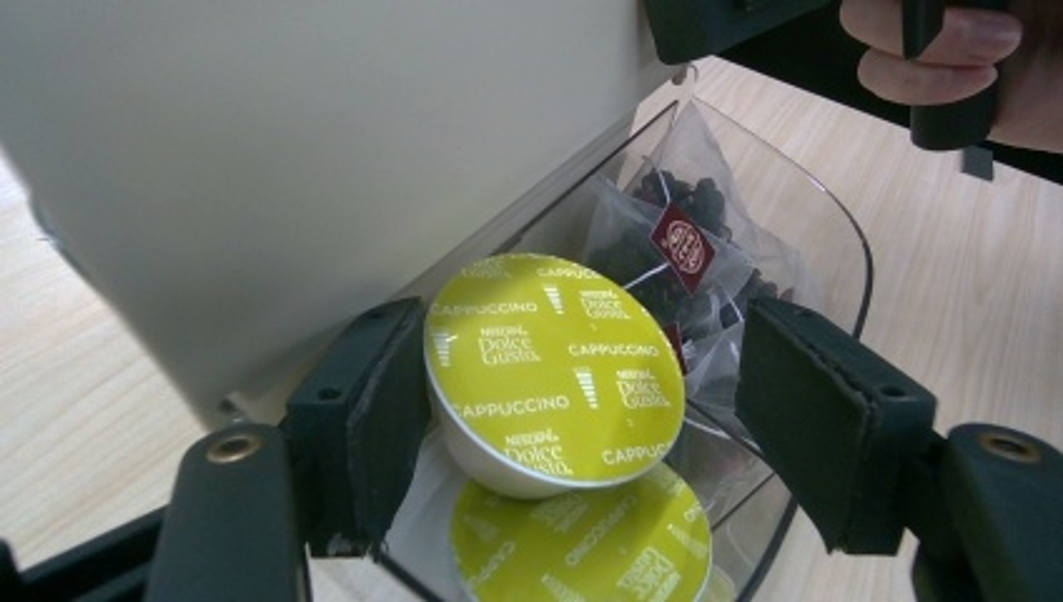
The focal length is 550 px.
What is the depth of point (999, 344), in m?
0.28
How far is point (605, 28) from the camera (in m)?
0.13
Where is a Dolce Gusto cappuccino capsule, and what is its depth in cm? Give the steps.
Location: (555, 374)
Edge pixels: (535, 257), (573, 487)
Apparent size = sqrt((573 - 535)^2 + (487 - 257)^2) = 233 px
Physical size: about 4.6 cm
Depth = focal length * physical size / apparent size = 550 * 4.6 / 233 = 10.9 cm
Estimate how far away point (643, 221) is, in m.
0.15
